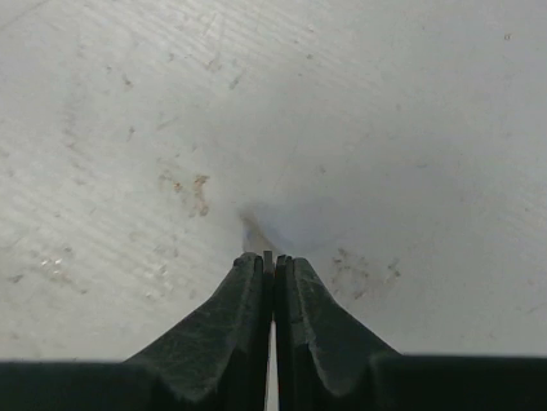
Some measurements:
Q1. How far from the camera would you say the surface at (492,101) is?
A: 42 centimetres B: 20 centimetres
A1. B

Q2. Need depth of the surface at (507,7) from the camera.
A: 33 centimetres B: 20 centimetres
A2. B

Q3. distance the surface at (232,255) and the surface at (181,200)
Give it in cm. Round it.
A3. 3 centimetres

